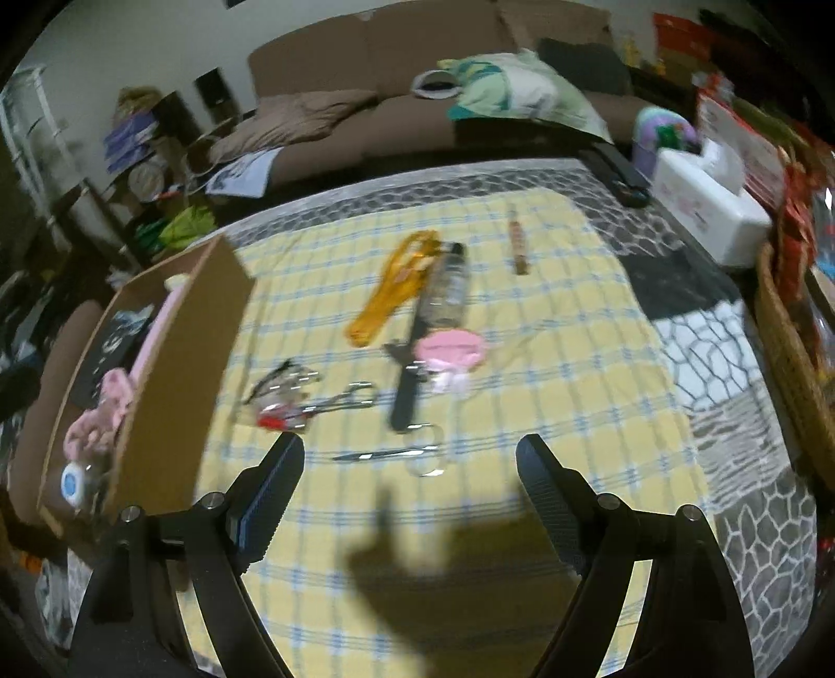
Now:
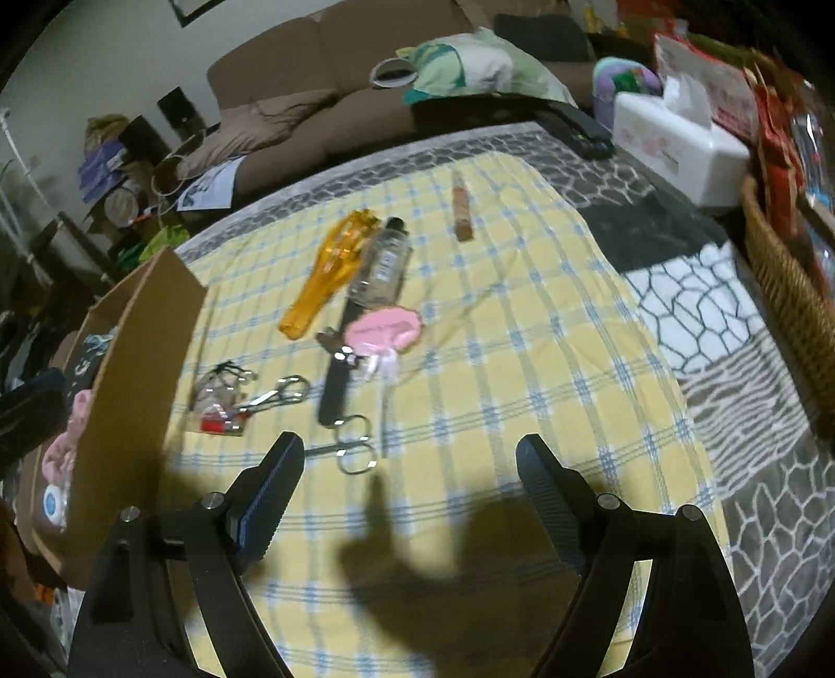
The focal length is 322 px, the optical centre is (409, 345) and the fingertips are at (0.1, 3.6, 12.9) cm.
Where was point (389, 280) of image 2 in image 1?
[455, 303]
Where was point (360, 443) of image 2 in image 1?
[431, 448]
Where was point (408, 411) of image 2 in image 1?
[475, 424]
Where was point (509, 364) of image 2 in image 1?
[559, 391]
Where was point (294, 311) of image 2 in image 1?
[362, 320]
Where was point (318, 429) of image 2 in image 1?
[387, 434]
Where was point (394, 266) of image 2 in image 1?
[459, 290]
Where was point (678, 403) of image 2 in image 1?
[686, 434]
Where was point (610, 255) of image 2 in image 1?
[643, 303]
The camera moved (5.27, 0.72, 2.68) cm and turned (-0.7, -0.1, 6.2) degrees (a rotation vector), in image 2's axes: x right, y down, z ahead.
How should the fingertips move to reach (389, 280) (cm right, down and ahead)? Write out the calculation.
Same point in image 1: (455, 303)
Lens distortion: small
Corrected for the turn = (455, 303) rotated by (0.7, 0.1, -6.2) degrees = (451, 294)
Parallax in x = 451 - 389 = 62 px
Pixels from centre = 451 - 409 = 42 px
Depth = (focal length · move right - pixels from centre · move ahead) / parallax = (322 · 5.27 - 42 · 2.68) / 62 = (1696.94 - 112.56) / 62 = 1584.38 / 62 = 25.6 cm
Right of the camera = (x - centre x) · depth / focal length = (389 - 409) · 25.6 / 322 = -1.6 cm
Down from the camera = (y - centre y) · depth / focal length = (280 - 345) · 25.6 / 322 = -5.2 cm
Offset = (right, down, depth) - fingertips = (-1.6, -5.2, 25.6) - (0.1, 3.6, 12.9) = (-1.7, -8.8, 12.7) cm
Would closing now pinch that exact spot? no
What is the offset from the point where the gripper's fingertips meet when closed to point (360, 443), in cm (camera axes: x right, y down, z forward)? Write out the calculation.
Same point in image 1: (431, 448)
Lens distortion: small
Corrected for the turn = (431, 448) rotated by (0.7, 0.1, -6.2) degrees = (442, 441)
Parallax in x = 442 - 360 = 82 px
Pixels from centre = 442 - 409 = 33 px
Depth = (focal length · move right - pixels from centre · move ahead) / parallax = (322 · 5.27 - 33 · 2.68) / 82 = (1696.94 - 88.44) / 82 = 1608.5 / 82 = 19.6 cm
Right of the camera ≈ -3.1 cm
Down from the camera ≈ 6.2 cm
Offset = (right, down, depth) - fingertips = (-3.1, 6.2, 19.6) - (0.1, 3.6, 12.9) = (-3.2, 2.6, 6.7) cm
Would closing now pinch that exact spot? no
